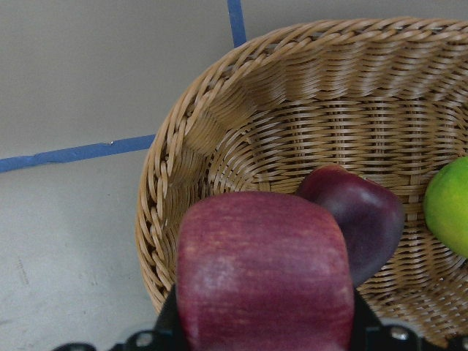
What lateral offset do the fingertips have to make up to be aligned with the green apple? right by 14.1 centimeters
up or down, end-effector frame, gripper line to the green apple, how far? up by 3.2 centimeters
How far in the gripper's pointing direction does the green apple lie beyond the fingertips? 9.0 centimeters
